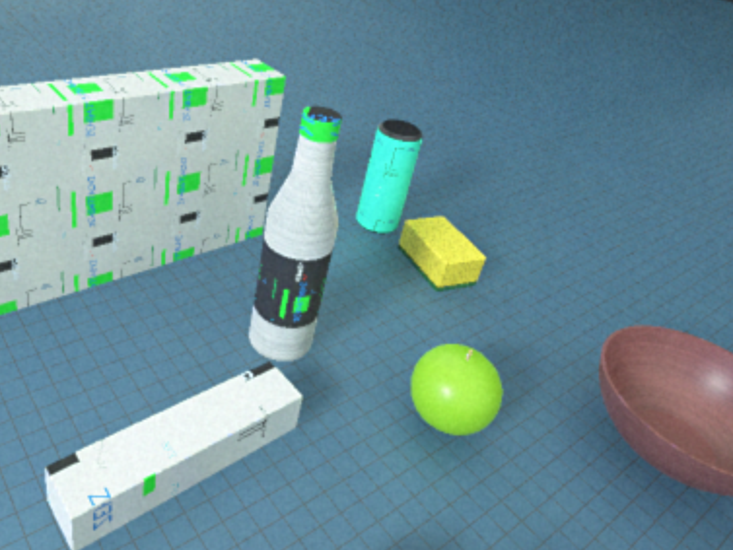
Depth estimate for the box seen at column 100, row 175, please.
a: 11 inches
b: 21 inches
b
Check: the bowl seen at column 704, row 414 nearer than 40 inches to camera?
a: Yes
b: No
a
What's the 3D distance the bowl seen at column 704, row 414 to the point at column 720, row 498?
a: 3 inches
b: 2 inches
a
